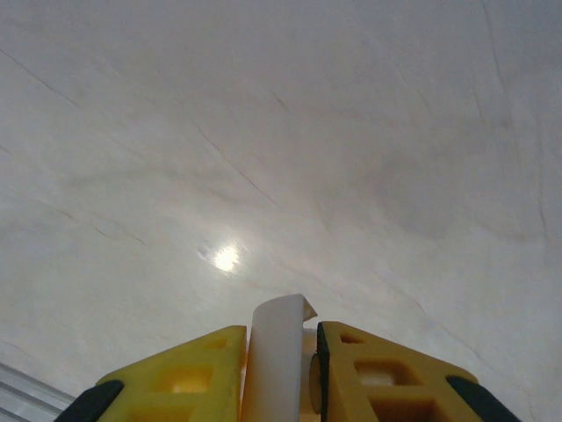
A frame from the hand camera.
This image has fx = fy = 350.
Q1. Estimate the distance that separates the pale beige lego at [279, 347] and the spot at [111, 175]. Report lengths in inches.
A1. Somewhere around 6.4in.

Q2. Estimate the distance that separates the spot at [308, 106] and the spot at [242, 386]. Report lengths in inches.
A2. Somewhere around 4.9in.

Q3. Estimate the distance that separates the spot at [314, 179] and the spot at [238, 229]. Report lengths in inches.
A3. Somewhere around 2.0in.

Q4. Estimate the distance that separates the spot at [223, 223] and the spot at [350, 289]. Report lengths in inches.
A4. Somewhere around 3.0in.

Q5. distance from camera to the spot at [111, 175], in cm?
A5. 19.4cm from the camera.

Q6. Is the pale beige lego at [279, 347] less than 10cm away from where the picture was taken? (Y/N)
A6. Y

